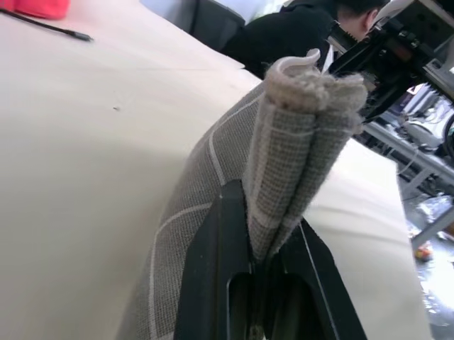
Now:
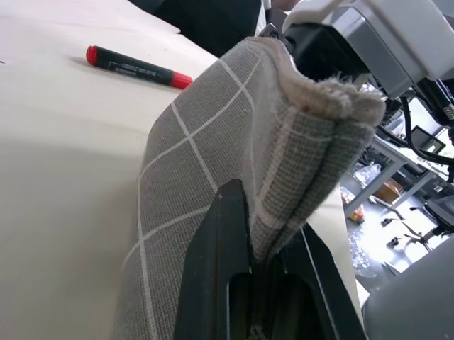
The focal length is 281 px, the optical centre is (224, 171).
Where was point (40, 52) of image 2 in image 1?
[137, 96]
